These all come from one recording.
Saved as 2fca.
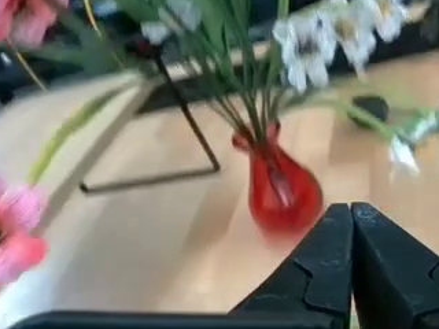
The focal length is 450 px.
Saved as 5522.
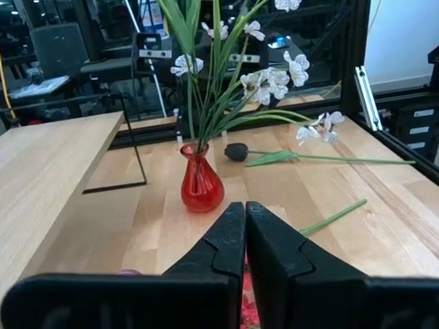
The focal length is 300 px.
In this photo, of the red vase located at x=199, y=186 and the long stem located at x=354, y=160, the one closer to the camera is the red vase.
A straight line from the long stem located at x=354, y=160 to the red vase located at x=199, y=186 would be 0.30 metres long.
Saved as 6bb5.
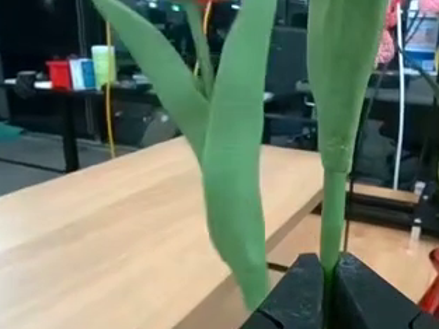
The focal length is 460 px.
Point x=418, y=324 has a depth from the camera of 0.06 metres.
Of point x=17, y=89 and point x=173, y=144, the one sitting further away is point x=17, y=89.
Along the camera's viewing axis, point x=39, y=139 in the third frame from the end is 0.42 metres out.
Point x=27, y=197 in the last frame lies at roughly 0.34 metres from the camera.
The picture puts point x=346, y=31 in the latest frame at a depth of 0.09 metres.
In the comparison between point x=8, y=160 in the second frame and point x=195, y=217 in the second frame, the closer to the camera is point x=8, y=160 in the second frame.
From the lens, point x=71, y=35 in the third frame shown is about 3.90 metres away.
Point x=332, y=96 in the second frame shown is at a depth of 0.74 metres.
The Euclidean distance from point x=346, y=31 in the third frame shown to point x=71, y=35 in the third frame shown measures 4.12 metres.
